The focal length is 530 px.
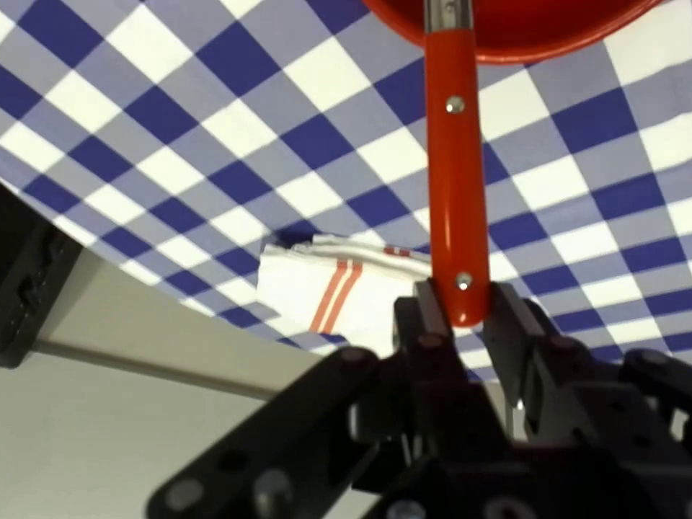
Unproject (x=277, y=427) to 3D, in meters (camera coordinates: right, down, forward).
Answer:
(-0.012, 0.030, 0.097)

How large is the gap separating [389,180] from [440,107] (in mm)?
246

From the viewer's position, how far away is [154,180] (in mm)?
457

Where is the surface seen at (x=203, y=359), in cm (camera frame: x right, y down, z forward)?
(-34.5, 24.3, 129.8)

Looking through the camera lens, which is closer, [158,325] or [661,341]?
[661,341]

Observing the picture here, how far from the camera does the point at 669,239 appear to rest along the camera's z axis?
1.373ft

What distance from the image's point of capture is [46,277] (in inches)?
47.87

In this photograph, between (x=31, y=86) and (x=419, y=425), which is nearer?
(x=419, y=425)

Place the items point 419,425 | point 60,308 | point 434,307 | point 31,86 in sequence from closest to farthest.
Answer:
point 419,425 → point 434,307 → point 31,86 → point 60,308

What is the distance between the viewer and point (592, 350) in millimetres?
580

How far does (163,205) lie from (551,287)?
1.204 feet

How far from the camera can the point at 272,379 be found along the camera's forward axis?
1.30 m

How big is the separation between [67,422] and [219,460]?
1.26m

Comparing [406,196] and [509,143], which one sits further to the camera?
[406,196]

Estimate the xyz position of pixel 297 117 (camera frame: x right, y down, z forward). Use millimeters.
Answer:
(-34, -101, 377)

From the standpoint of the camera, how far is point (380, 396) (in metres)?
0.12

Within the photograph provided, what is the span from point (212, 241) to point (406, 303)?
0.39 meters

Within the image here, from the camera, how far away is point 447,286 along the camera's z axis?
163 millimetres

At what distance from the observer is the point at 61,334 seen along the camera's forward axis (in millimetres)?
1289

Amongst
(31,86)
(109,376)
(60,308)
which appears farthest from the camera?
(60,308)

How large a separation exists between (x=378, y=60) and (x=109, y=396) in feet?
3.69

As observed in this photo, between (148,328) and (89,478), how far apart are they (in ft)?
1.16

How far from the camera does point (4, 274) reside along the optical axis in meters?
1.05
